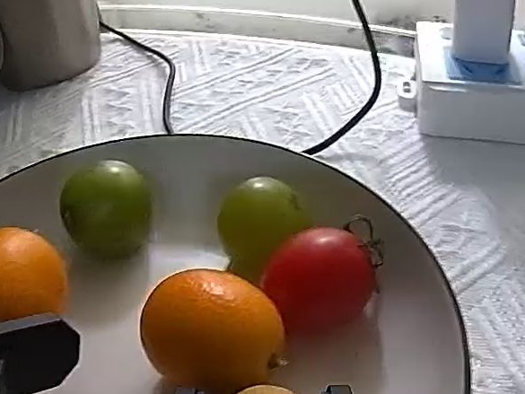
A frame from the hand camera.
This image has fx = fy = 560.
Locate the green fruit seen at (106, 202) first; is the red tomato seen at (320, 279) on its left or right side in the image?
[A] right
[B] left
[A] right
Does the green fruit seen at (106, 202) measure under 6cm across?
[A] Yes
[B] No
[A] Yes
